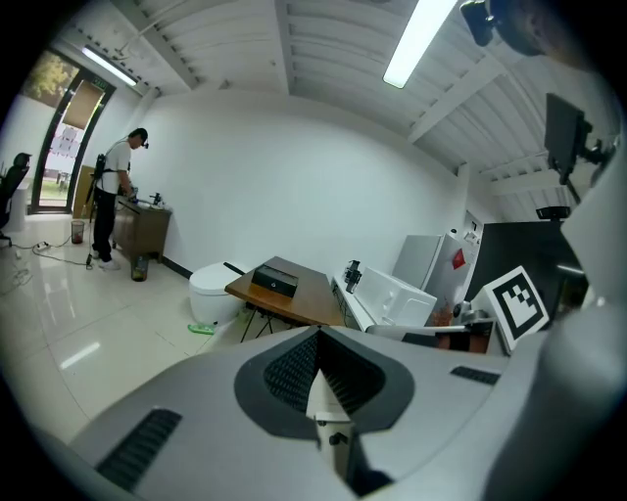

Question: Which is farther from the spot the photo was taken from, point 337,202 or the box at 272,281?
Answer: Point 337,202.

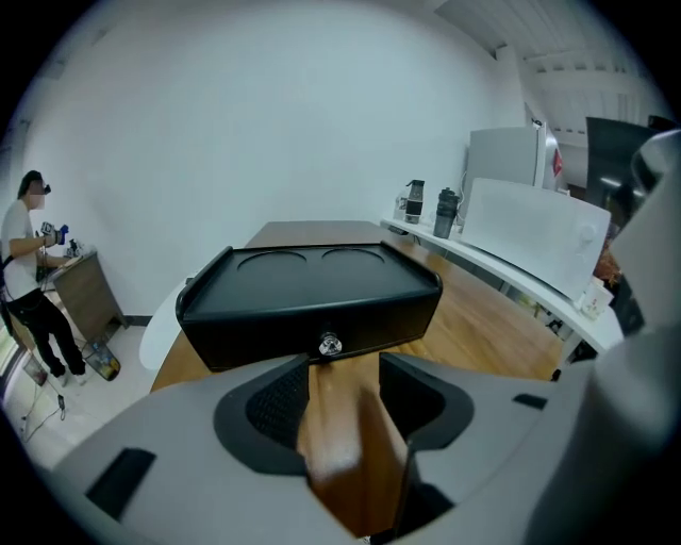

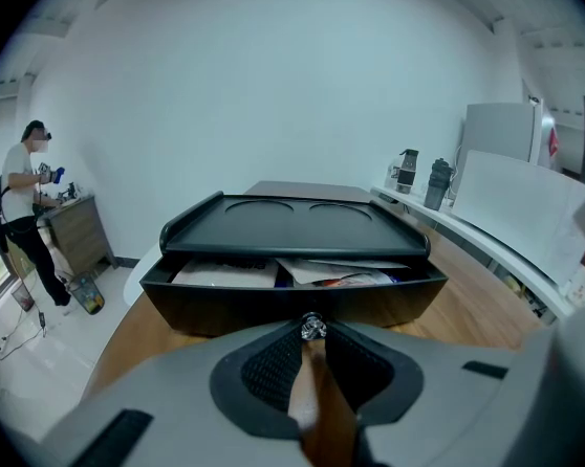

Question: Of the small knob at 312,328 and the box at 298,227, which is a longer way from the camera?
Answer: The box.

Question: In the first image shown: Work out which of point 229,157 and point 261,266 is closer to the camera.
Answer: Point 261,266.

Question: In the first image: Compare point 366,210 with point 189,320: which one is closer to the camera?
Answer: Point 189,320.

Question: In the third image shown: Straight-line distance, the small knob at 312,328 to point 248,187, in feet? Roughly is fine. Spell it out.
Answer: Three feet.

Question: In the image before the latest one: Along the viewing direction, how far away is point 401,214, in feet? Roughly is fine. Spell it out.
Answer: Three feet.

